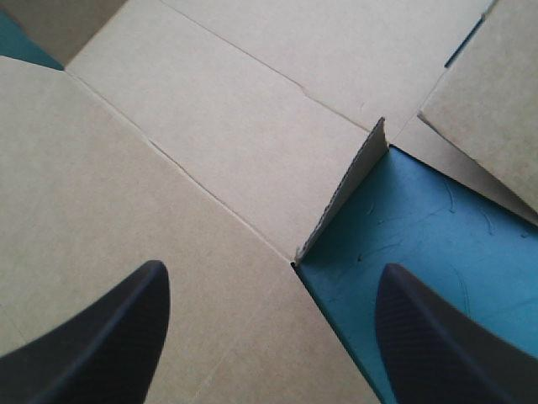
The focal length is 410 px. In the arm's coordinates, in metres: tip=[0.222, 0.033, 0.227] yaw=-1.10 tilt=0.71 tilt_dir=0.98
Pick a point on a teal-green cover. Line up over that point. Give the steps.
Teal-green cover: pixel (411, 252)
Where the gripper would land: (361, 290)
Offset right in the image ≈ 0.031 m
Offset up in the image ≈ 0.023 m
Image right, in the arm's axes = (cos(yaw), sin(yaw)) = (cos(-1.10), sin(-1.10)) = (0.454, -0.891)
Image up, in the arm's axes = (-sin(yaw), cos(yaw)) = (0.891, 0.454)
Move = offset right · image right + offset up · image up = 0.031 · (0.454, -0.891) + 0.023 · (0.891, 0.454) = (0.035, -0.017) m
Target = tip + move = (0.222, 0.033) + (0.035, -0.017) = (0.257, 0.016) m
Distance to move = √(0.035² + (-0.017)²) = 0.039 m
Lined up before moving (within 0.02 m)? 0.039 ≥ 0.02, so no
